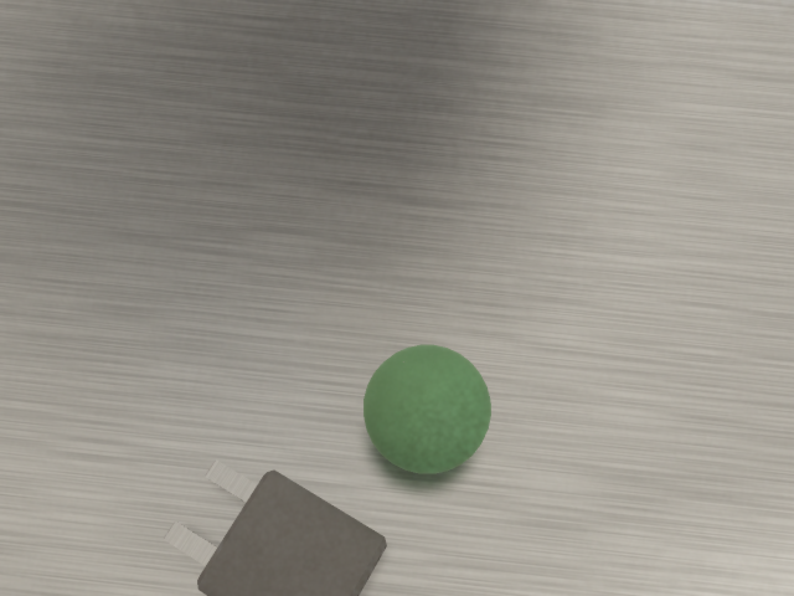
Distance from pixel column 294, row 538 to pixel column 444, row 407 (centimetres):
6
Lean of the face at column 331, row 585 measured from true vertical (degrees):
90
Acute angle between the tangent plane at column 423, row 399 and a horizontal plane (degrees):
9
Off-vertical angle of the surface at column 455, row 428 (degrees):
51
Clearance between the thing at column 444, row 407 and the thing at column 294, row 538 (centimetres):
2
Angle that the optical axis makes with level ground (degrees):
69
